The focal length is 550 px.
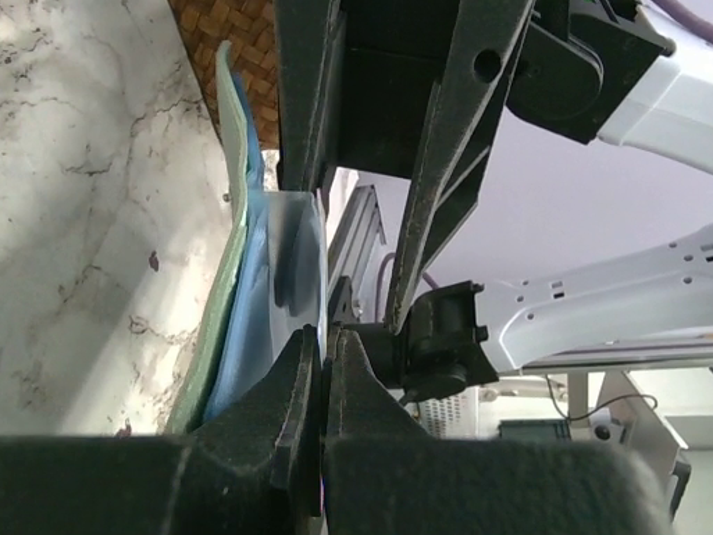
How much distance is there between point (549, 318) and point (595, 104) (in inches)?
7.63

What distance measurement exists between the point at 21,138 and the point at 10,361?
0.077 m

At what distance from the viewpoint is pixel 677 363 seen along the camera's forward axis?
2.539 ft

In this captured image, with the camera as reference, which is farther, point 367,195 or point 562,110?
point 367,195

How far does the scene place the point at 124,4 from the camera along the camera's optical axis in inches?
9.90

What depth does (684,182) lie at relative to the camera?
676 millimetres

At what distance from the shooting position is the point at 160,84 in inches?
10.85

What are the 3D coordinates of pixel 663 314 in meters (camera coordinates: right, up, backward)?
(0.219, -0.034, -0.388)

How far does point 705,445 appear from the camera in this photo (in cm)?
291.5

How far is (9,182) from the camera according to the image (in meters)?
0.180

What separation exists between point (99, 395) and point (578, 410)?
2.741 feet

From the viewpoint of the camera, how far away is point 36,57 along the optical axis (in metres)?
0.197

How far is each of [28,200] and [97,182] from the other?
3.9 centimetres

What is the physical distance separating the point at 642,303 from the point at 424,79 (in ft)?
0.952

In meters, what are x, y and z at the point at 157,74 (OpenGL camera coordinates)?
(-0.100, 0.097, -0.274)

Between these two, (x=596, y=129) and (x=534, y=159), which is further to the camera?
(x=534, y=159)

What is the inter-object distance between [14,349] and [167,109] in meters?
0.150

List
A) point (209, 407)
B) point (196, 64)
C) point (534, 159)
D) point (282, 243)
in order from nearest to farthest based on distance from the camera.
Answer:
point (209, 407)
point (282, 243)
point (196, 64)
point (534, 159)

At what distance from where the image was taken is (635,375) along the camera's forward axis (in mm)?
858

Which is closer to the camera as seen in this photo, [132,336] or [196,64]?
[132,336]

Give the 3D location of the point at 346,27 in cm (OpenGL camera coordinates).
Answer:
(-0.3, 7.4, -16.9)

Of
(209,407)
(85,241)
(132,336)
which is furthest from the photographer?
(132,336)

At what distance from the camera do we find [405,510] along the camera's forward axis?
0.031m
